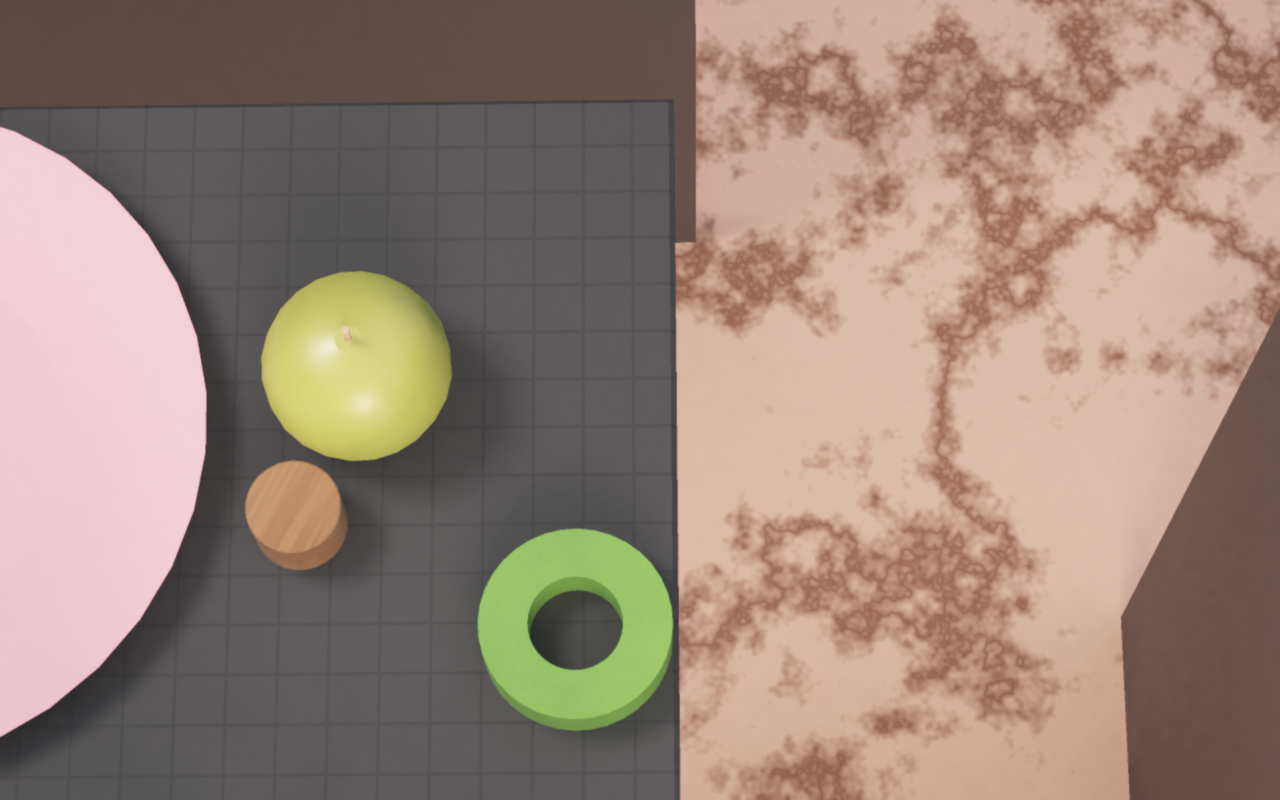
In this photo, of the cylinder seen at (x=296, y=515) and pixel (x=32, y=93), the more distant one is pixel (x=32, y=93).
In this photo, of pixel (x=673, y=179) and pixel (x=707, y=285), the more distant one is pixel (x=707, y=285).
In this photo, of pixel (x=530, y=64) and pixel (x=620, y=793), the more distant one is pixel (x=530, y=64).
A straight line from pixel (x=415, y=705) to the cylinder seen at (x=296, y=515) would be 7.5 centimeters long.
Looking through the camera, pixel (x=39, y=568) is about 114.5 centimeters away.
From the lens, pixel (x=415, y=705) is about 113.7 centimeters away.
